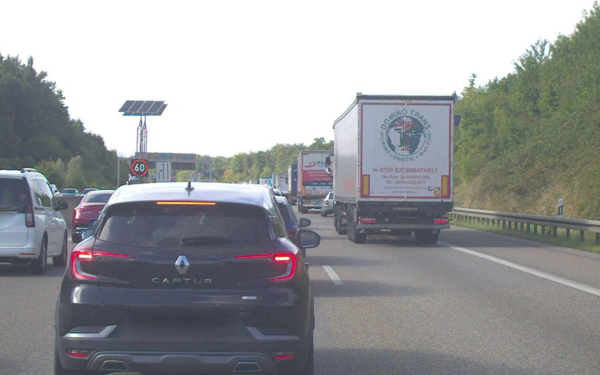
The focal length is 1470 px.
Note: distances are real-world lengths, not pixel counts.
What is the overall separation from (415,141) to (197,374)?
2944 centimetres

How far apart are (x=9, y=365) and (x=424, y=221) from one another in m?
26.8

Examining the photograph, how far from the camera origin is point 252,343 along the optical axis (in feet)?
31.2

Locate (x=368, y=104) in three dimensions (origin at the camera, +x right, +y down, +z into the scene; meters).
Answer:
(1.80, -2.16, 38.64)

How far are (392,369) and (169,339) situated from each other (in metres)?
3.51

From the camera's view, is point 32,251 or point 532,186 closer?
point 32,251

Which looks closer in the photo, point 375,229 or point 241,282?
point 241,282

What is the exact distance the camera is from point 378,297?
20566 mm

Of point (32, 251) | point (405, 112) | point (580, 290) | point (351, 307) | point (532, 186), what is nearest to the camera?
point (351, 307)

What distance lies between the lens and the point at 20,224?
2476 cm

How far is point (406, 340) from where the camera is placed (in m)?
15.0

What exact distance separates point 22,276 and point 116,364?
15728 millimetres

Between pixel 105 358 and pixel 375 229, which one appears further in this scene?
pixel 375 229

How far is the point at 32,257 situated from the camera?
973 inches

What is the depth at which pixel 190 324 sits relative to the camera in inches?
374

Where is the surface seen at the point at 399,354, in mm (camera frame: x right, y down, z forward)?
(927, 1543, 13648)

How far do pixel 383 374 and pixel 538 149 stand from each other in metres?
65.9

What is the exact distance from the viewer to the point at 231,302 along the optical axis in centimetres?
954

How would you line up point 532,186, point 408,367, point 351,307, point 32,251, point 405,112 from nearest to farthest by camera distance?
point 408,367
point 351,307
point 32,251
point 405,112
point 532,186

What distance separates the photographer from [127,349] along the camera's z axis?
941 cm

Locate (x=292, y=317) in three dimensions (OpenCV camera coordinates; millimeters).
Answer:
(-48, 834, 9481)

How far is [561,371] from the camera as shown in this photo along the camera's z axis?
12.6 metres

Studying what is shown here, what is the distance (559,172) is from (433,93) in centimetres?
2993
